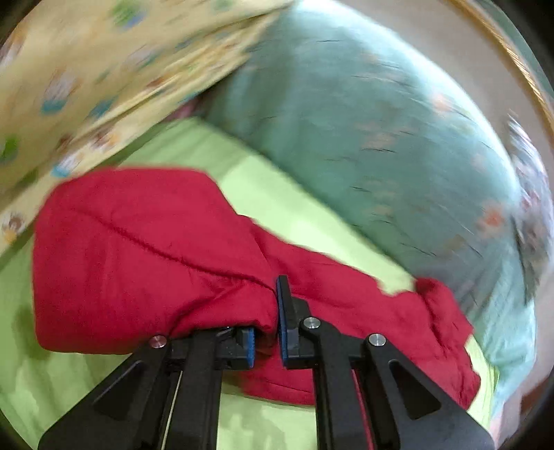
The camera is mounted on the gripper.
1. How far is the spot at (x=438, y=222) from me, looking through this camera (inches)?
~11.8 inches
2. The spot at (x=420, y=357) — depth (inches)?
~8.0 inches
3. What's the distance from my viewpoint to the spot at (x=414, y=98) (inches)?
~9.3 inches
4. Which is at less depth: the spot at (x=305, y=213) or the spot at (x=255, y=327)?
The spot at (x=255, y=327)
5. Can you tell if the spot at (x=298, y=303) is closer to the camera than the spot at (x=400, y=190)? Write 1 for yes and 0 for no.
1
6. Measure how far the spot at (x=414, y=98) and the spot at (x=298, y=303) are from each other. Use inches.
~14.1 inches
